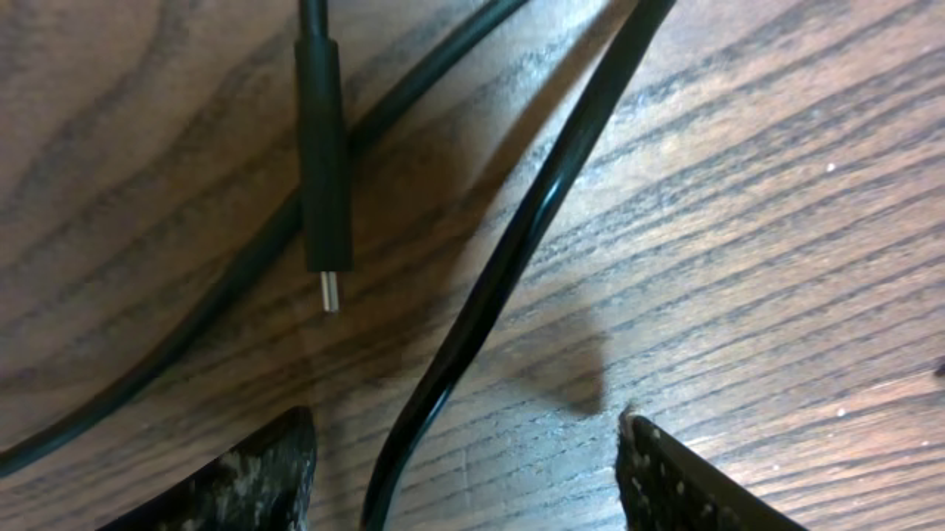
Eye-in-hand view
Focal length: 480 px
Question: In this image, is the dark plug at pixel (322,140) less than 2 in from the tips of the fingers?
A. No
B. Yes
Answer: A.

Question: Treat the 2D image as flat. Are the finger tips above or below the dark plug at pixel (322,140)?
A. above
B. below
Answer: B.

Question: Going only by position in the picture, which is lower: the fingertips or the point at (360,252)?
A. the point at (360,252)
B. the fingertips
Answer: B.

